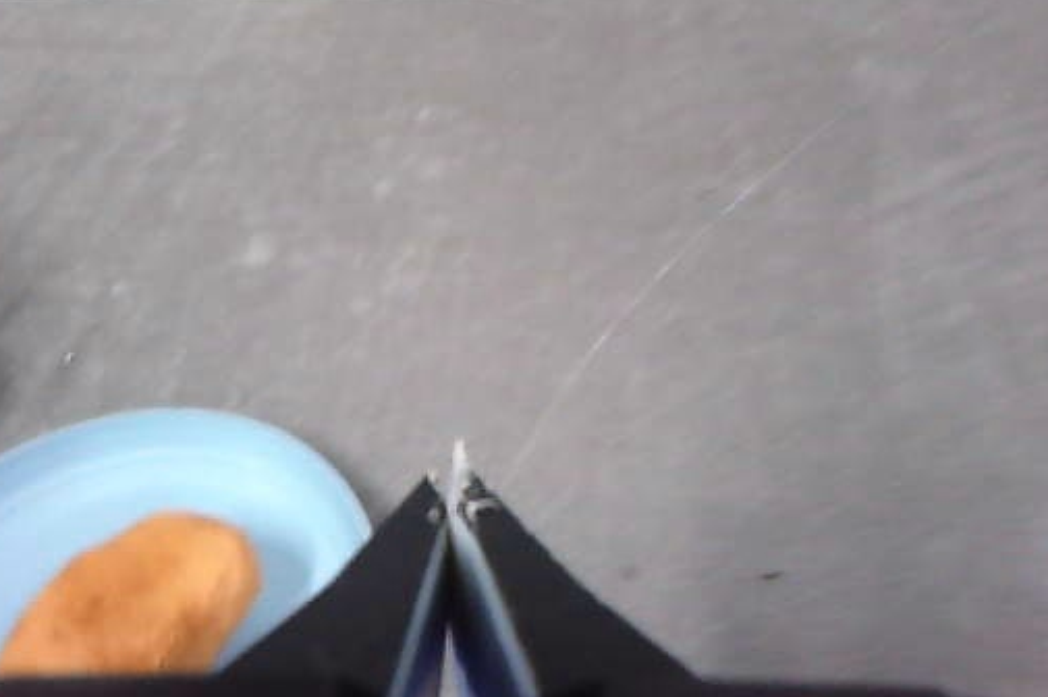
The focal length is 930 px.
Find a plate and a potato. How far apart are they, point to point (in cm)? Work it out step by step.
Plate: pixel (23, 509), depth ≈ 38.5 cm
Potato: pixel (135, 596), depth ≈ 30.2 cm
Difference in the image plane ≈ 7.4 cm
Depth difference = 38.5 - 30.2 = 8.3 cm
Straight-line distance = √(difference in the image plane² + depth difference²) = √(7.4² + 8.3²) = 11.1 cm
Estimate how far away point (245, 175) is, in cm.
56.7
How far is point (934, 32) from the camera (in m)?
0.633
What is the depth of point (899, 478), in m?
0.379
